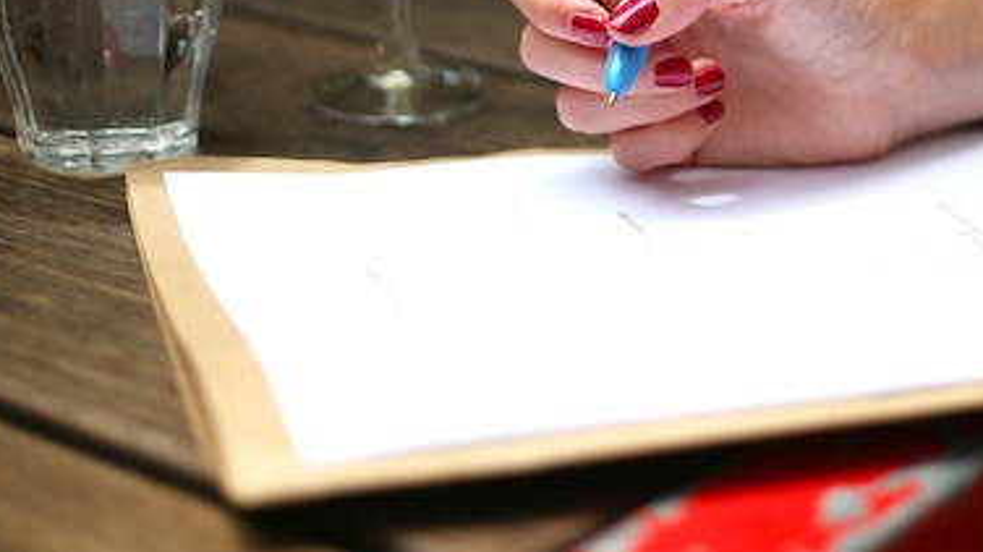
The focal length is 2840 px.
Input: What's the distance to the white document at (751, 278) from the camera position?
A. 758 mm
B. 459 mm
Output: A
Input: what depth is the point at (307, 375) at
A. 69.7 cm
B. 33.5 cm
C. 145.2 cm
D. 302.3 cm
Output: A
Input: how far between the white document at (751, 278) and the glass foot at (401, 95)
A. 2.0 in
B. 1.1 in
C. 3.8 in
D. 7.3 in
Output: D
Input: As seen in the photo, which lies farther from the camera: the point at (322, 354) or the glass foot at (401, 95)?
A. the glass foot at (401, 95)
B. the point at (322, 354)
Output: A
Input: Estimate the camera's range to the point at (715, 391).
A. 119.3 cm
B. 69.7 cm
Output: B
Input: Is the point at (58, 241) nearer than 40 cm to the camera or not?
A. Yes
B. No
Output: B
